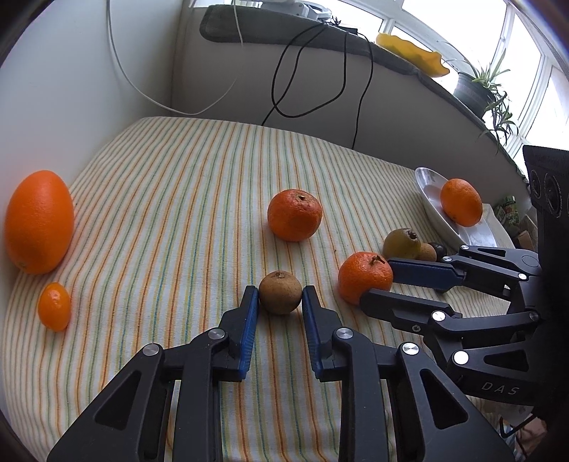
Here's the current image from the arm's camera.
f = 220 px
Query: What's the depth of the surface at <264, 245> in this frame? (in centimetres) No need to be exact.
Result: 15 cm.
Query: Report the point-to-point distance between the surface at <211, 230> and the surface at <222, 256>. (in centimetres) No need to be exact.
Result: 2 cm.
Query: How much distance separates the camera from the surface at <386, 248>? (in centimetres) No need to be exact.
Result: 17 cm.
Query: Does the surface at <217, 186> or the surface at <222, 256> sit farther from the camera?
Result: The surface at <217, 186>.
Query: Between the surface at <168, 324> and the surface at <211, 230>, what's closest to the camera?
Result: The surface at <168, 324>.
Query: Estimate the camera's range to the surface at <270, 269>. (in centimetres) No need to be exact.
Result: 14 cm.
